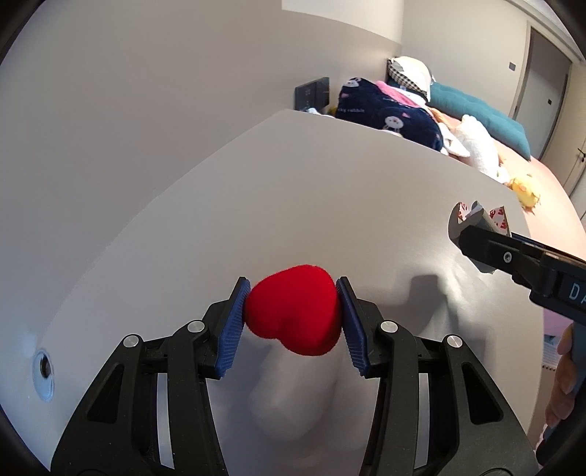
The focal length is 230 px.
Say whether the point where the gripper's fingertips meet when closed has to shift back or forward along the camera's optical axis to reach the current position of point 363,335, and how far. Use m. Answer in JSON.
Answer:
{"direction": "back", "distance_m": 0.056}

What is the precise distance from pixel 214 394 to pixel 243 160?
0.271 m

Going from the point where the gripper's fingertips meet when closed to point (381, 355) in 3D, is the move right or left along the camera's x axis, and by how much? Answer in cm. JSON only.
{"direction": "right", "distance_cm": 3.1}

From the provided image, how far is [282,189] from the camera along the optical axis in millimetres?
248

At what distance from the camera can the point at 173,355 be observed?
60mm

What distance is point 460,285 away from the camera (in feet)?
0.547

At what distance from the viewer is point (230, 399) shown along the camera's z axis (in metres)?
0.117

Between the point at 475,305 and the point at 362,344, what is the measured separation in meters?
0.166

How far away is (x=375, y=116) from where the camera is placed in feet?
1.596

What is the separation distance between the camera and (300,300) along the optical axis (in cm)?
9.7

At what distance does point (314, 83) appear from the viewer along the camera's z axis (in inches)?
18.10

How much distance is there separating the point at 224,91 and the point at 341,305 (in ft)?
1.026

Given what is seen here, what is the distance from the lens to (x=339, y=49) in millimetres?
496

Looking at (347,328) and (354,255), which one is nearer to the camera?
(347,328)

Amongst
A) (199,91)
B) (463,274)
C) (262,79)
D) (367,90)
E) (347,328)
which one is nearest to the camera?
(347,328)

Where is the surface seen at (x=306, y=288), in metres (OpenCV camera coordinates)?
(0.005, 0.025, 0.101)

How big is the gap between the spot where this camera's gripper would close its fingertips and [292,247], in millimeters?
72

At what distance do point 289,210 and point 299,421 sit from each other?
188mm

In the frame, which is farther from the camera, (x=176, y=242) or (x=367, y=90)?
(x=367, y=90)

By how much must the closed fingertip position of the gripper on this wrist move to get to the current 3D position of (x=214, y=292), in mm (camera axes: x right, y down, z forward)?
(-64, 12, 39)

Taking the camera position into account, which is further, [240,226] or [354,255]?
[240,226]

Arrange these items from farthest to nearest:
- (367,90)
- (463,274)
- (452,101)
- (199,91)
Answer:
(452,101), (367,90), (199,91), (463,274)

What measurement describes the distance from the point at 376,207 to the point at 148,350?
0.756 feet

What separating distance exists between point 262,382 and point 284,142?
0.307 meters

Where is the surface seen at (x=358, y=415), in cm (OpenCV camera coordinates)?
(4.2, 12.0, 10.9)

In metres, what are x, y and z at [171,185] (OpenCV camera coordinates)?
(-0.161, -0.064, 0.261)

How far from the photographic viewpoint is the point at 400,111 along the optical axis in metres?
0.468
